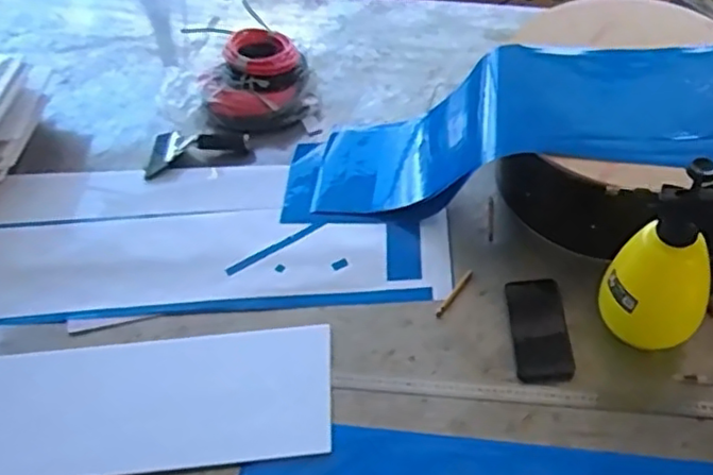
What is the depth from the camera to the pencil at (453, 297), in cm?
101.4
